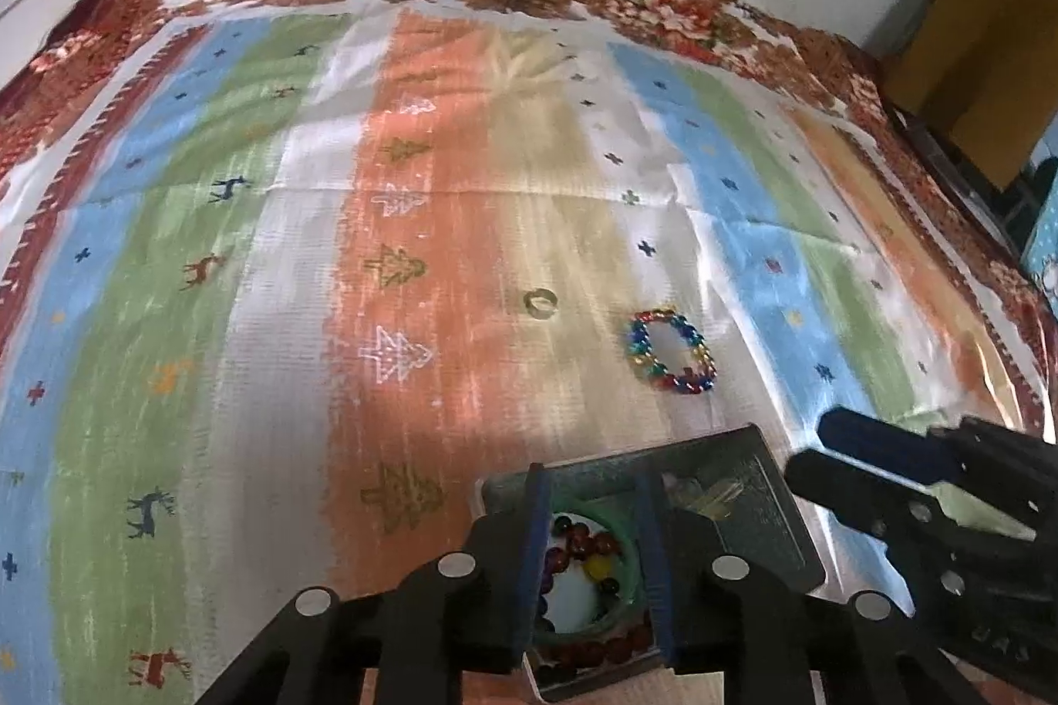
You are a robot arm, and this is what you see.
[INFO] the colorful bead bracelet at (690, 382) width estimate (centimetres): 7.3
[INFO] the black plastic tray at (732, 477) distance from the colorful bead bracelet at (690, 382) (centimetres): 10.7
